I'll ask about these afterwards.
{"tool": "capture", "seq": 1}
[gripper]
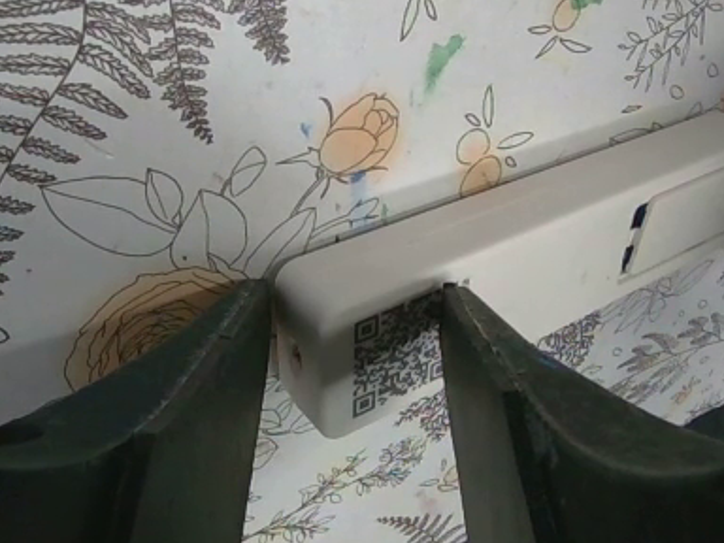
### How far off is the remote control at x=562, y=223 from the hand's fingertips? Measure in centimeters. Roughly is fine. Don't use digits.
five centimetres

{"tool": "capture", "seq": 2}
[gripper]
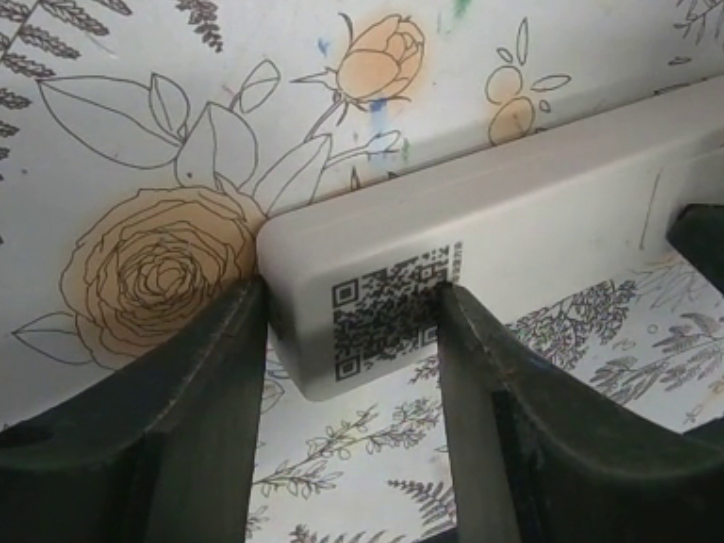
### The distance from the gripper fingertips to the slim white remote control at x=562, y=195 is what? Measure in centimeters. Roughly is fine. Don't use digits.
five centimetres

